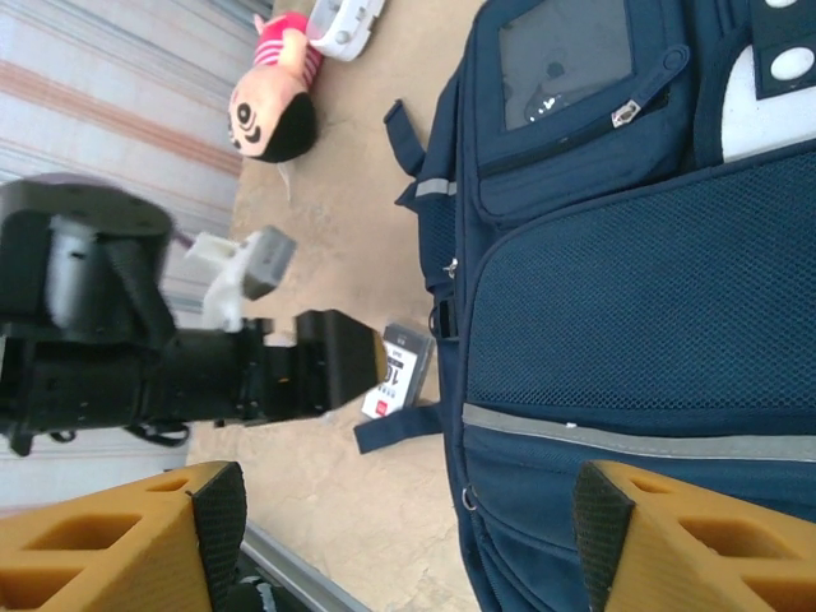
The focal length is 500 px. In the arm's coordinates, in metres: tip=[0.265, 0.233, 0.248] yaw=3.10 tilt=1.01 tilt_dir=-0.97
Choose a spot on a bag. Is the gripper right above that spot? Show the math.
Bag: at (621, 277)
Where the gripper would land: (663, 465)
Offset right in the image ~ -0.013 m
Offset up in the image ~ 0.082 m
Image right, in the arm's axes = (cos(yaw), sin(yaw)) = (cos(3.10), sin(3.10)) = (-0.999, 0.042)
Image up, in the arm's axes = (-sin(yaw), cos(yaw)) = (-0.042, -0.999)
Move = offset right * image right + offset up * image up = -0.013 * (-0.999, 0.042) + 0.082 * (-0.042, -0.999) = (0.010, -0.082) m
New position = tip + move = (0.265, 0.233) + (0.010, -0.082) = (0.275, 0.151) m
Length of the move = sqrt(0.010**2 + (-0.082)**2) = 0.083 m
Lined up (within 0.02 m)? 0.083 >= 0.02, so no
